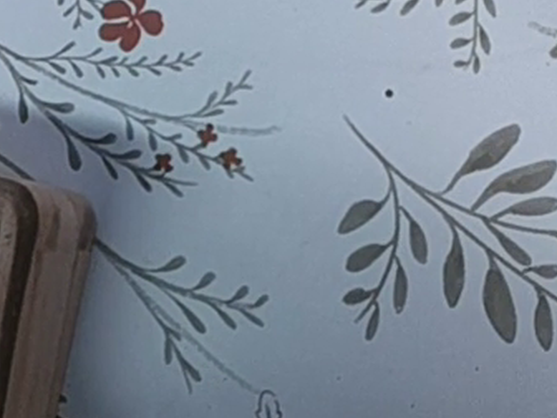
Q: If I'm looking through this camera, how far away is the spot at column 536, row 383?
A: 9.5 centimeters
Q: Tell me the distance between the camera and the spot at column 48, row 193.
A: 9.7 centimeters
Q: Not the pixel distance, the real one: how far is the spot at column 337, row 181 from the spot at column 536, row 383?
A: 5.3 centimeters
